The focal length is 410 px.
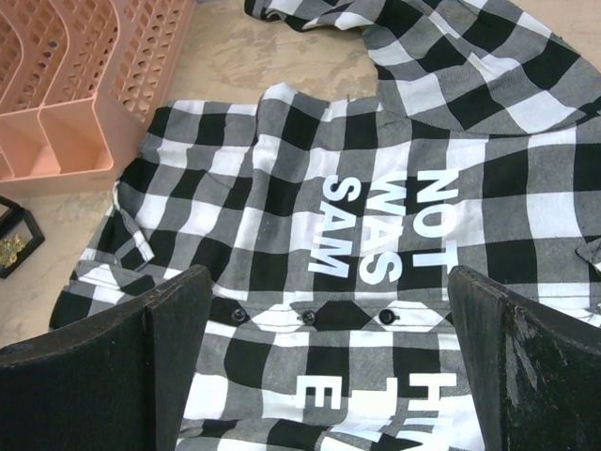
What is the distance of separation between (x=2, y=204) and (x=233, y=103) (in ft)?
1.053

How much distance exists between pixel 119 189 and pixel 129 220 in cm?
4.0

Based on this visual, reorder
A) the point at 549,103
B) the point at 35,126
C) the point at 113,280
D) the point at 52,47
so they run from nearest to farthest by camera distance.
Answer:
the point at 549,103 < the point at 113,280 < the point at 35,126 < the point at 52,47

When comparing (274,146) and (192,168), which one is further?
(192,168)

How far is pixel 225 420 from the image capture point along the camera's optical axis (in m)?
0.330

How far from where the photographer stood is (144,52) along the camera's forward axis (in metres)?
0.559

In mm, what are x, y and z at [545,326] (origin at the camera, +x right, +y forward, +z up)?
(53, 83, -22)

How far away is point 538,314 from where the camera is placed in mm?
91

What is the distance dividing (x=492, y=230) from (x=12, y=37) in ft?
2.585

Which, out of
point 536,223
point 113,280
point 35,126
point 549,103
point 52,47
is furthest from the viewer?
point 52,47

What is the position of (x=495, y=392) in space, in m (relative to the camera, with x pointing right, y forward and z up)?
(0.052, 0.103, -0.044)

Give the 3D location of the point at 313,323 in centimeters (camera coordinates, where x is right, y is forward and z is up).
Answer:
(1.1, 34.1, -8.2)

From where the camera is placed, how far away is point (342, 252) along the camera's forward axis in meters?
0.366

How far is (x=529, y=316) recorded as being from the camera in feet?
0.293

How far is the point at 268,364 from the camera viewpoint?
1.108 feet

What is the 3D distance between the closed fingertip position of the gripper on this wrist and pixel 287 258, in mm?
235

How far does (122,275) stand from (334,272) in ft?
0.776

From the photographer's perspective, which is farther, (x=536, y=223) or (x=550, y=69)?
(x=550, y=69)

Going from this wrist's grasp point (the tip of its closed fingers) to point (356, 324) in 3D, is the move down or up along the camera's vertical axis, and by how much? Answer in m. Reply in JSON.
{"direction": "down", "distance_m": 0.063}

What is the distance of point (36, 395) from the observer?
0.065 metres

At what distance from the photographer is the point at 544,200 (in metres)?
0.312

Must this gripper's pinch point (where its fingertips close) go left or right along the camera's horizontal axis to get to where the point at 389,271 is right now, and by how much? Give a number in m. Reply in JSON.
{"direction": "right", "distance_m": 0.065}

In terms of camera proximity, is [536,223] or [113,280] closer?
[536,223]

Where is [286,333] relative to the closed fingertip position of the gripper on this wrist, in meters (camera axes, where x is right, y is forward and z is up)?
(-0.022, 0.200, -0.074)

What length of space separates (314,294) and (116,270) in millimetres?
232

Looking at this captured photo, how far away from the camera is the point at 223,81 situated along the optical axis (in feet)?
1.744

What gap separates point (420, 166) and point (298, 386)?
0.219 m
